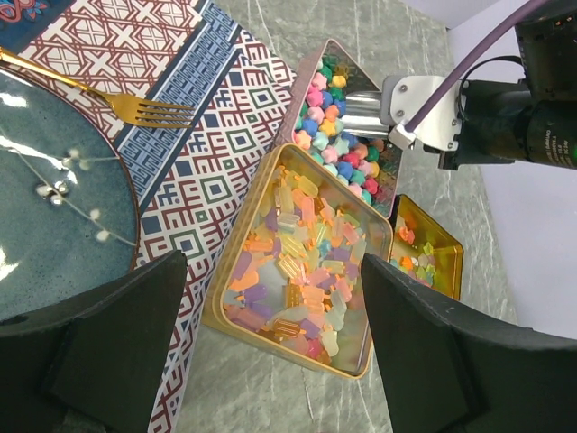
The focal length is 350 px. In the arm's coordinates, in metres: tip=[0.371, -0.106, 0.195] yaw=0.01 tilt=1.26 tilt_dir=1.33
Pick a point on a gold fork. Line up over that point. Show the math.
Gold fork: at (135, 110)
Where the gripper would land: (144, 289)
Error right in the image ≈ -0.030 m
Error up in the image ≈ 0.150 m
Image right, in the arm's axes = (cos(yaw), sin(yaw)) = (cos(0.01), sin(0.01)) = (1.000, 0.010)
Image up, in the arm's axes = (-sin(yaw), cos(yaw)) = (-0.010, 1.000)
Move = error right × image right + error up × image up = -0.030 × (1.000, 0.010) + 0.150 × (-0.010, 1.000) = (-0.032, 0.150) m
New position = tip + move = (0.371, -0.106) + (-0.032, 0.150) = (0.339, 0.044) m
Distance to move = √((-0.032)² + 0.150²) = 0.153 m
Lined up to begin with (within 0.02 m)? 0.153 ≥ 0.02, so no
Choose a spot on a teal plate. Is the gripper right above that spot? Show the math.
Teal plate: at (68, 207)
Where the gripper would land: (144, 289)
Error right in the image ≈ -0.064 m
Error up in the image ≈ 0.054 m
Image right, in the arm's axes = (cos(yaw), sin(yaw)) = (cos(0.01), sin(0.01)) = (1.000, 0.010)
Image up, in the arm's axes = (-sin(yaw), cos(yaw)) = (-0.010, 1.000)
Move = error right × image right + error up × image up = -0.064 × (1.000, 0.010) + 0.054 × (-0.010, 1.000) = (-0.065, 0.053) m
New position = tip + move = (0.371, -0.106) + (-0.065, 0.053) = (0.306, -0.053) m
Distance to move = √((-0.065)² + 0.053²) = 0.084 m
Lined up (within 0.02 m)? 0.084 ≥ 0.02, so no
